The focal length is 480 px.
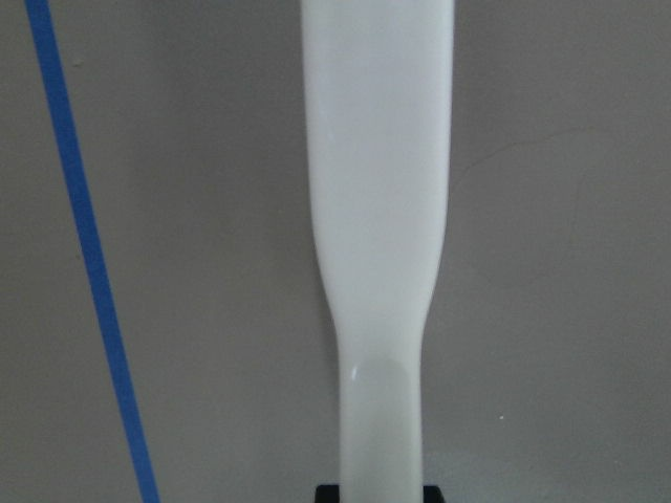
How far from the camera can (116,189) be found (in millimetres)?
229

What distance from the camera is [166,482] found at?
0.27 meters

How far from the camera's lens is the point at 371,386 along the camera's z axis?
0.13 m

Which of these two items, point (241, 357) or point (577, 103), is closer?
point (577, 103)

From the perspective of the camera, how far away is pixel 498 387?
0.26 meters

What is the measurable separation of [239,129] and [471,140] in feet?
0.35

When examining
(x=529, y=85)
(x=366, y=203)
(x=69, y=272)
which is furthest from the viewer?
(x=69, y=272)

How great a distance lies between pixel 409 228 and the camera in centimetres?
12.8

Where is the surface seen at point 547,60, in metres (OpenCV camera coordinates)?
(0.093, -0.084, 0.213)

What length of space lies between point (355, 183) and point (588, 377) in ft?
0.65

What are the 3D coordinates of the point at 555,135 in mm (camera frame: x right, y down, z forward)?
(100, -52, 221)

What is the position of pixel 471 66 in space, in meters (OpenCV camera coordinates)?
(0.059, -0.081, 0.214)

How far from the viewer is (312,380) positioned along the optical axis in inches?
10.02

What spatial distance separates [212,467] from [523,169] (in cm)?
22.7

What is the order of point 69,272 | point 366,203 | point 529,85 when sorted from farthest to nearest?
point 69,272 → point 529,85 → point 366,203

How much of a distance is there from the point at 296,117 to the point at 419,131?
107mm

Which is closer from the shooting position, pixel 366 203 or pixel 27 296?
pixel 366 203

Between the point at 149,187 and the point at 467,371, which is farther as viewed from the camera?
the point at 467,371

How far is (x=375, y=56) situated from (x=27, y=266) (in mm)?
209

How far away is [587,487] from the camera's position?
0.27 meters

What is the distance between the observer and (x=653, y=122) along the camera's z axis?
0.22 m

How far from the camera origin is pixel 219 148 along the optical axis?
0.22 meters

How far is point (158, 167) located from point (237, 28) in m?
0.07
